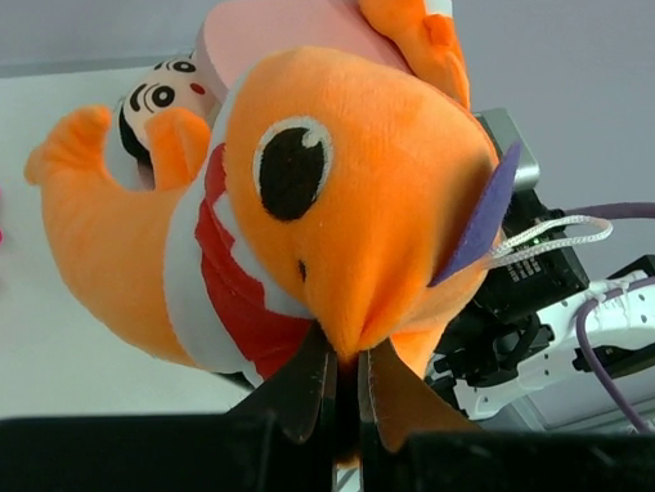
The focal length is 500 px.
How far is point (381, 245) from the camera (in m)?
0.112
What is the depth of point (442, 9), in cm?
56.3
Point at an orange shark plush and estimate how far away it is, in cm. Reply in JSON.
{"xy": [340, 202], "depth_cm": 11.3}
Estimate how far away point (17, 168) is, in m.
0.629
